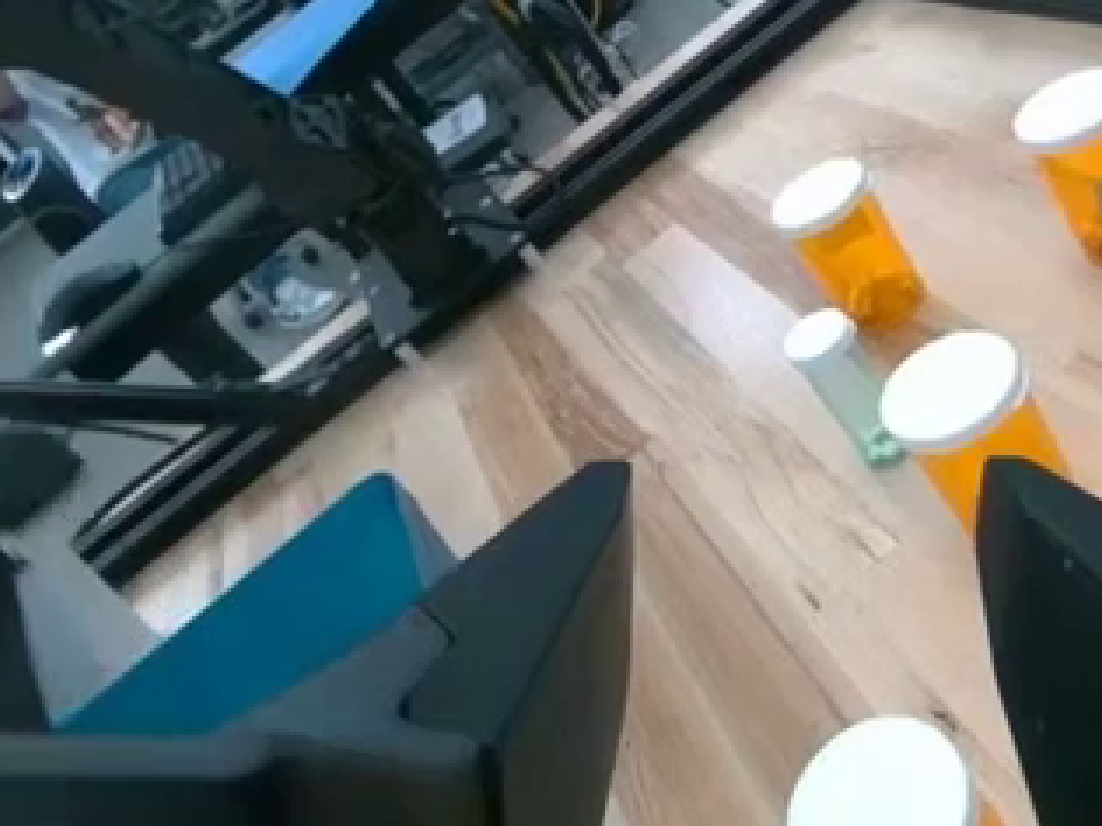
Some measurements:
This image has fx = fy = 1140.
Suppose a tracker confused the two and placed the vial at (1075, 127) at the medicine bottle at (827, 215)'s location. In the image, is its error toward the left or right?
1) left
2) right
1
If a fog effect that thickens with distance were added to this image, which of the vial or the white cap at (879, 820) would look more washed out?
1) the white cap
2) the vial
2
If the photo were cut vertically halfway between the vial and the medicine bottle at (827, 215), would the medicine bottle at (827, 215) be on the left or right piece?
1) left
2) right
1
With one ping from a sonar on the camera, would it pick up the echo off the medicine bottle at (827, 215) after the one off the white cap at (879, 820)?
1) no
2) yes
2
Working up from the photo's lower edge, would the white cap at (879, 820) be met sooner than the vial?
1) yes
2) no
1
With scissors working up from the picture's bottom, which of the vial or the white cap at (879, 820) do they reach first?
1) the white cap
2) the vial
1
